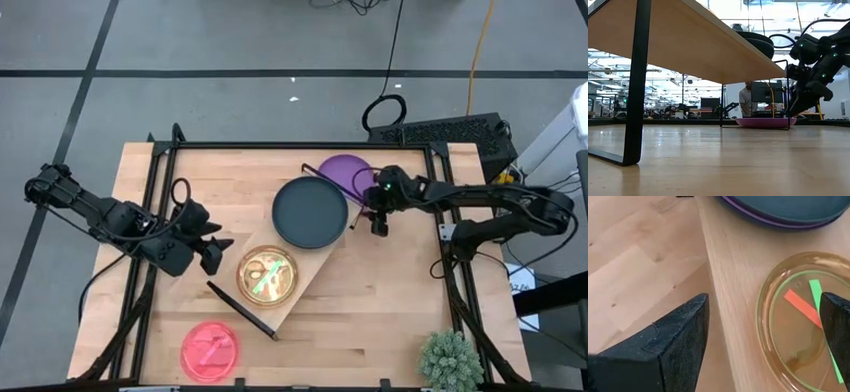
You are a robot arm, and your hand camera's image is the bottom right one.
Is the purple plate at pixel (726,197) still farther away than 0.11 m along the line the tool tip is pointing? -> yes
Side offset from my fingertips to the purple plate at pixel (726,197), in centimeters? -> left by 2.8 cm
